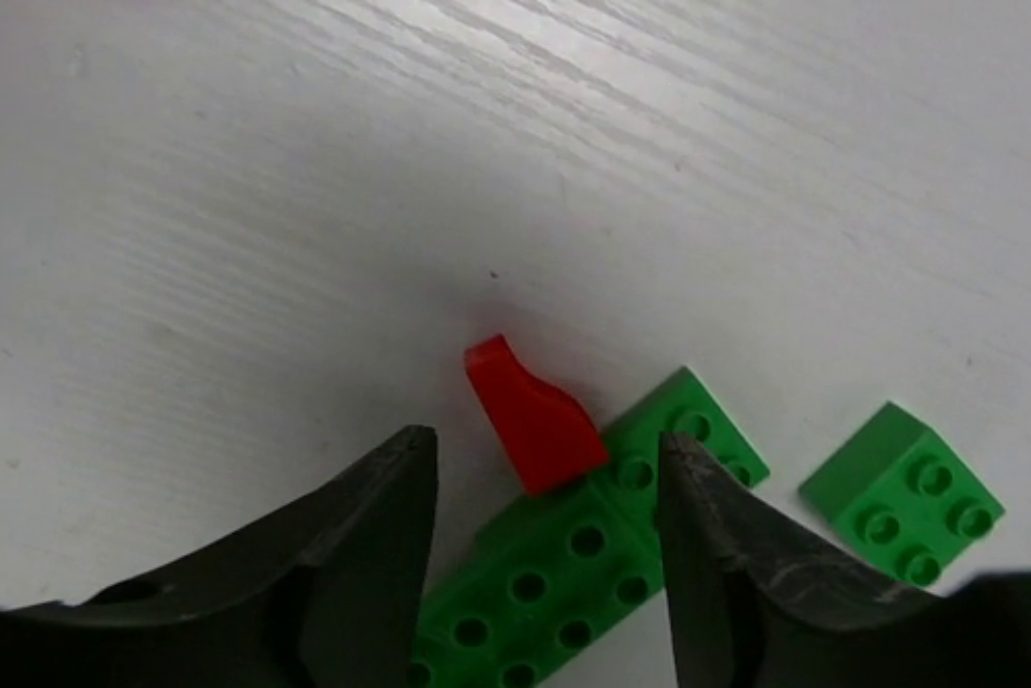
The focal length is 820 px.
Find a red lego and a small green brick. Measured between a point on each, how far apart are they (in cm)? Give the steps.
Red lego: pixel (549, 436), depth: about 17.3 cm
Small green brick: pixel (899, 494), depth: about 18.4 cm
Offset across the image: about 8.0 cm
Depth offset = 18.4 - 17.3 = 1.1 cm
Distance = sqrt(offset across the image^2 + depth offset^2) = sqrt(8.0^2 + 1.1^2) = 8.1 cm
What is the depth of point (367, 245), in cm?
17.1
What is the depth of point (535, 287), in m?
0.178
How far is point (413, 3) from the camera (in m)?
0.160
